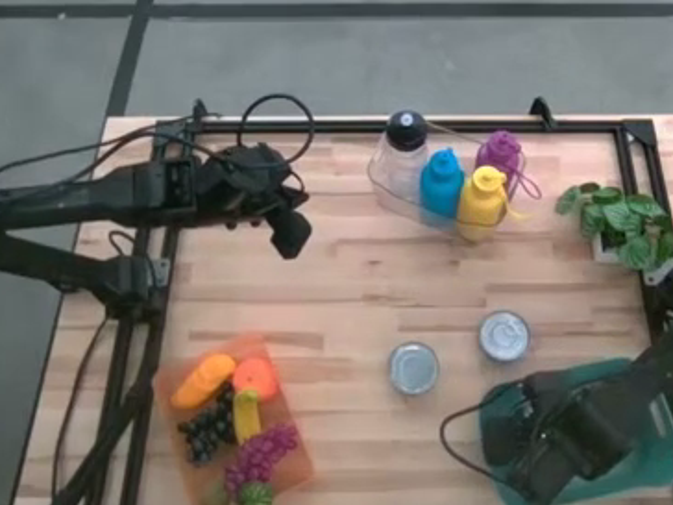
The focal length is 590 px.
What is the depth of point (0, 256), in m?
0.743
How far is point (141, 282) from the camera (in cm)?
91.7
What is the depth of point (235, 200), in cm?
71.2
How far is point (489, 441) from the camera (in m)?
0.788
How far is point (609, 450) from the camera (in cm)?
63.2
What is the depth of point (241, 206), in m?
0.775
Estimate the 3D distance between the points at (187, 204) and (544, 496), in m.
0.531
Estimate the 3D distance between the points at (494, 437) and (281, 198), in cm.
43.5
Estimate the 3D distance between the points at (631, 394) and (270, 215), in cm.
50.1
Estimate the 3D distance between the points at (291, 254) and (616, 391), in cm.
43.7
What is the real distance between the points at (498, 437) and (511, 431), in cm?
2.0
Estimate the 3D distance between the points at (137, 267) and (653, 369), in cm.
74.3
